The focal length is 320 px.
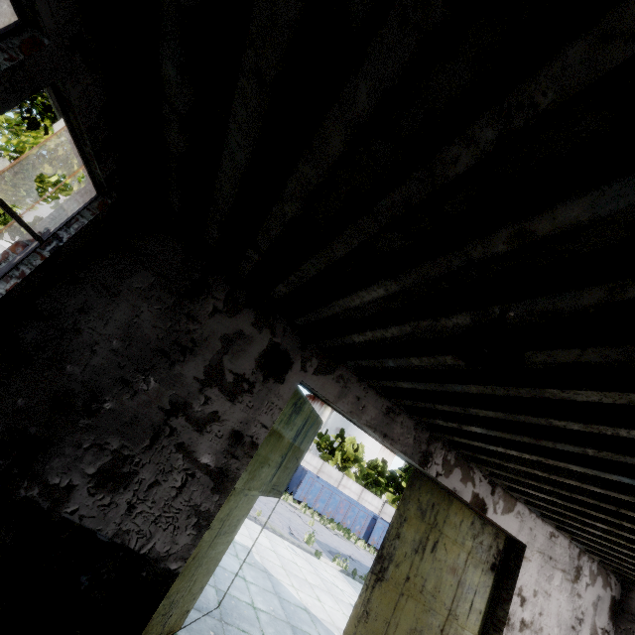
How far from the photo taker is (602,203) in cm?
132

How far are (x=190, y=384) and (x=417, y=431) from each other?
374 cm

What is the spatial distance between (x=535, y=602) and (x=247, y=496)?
227 inches

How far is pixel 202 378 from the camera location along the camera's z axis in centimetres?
418

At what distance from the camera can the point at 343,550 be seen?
18.7 metres

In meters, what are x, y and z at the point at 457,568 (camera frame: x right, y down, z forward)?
(2.51, 4.47, 5.67)

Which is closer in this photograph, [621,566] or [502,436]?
[502,436]

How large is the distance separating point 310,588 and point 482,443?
8.92 m

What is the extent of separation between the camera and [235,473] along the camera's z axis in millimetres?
4164

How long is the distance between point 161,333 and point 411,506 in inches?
194

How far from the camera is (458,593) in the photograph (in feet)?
18.4

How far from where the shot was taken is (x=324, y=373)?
489 centimetres

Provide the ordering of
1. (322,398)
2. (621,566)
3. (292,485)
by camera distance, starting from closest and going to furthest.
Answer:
(322,398) → (621,566) → (292,485)

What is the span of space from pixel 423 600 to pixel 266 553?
6903 mm

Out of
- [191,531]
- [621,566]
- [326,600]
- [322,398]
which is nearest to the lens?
[191,531]

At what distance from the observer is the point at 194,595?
4785 millimetres

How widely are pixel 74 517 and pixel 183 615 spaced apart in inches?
104

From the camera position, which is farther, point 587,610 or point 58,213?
point 587,610

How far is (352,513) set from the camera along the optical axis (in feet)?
84.9

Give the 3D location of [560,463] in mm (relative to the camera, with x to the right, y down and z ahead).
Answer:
(2822, 1702, 3693)

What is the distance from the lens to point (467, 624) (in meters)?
5.57

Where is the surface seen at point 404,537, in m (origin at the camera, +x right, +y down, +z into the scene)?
(1.46, 3.69, 5.33)

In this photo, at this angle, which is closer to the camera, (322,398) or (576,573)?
(322,398)
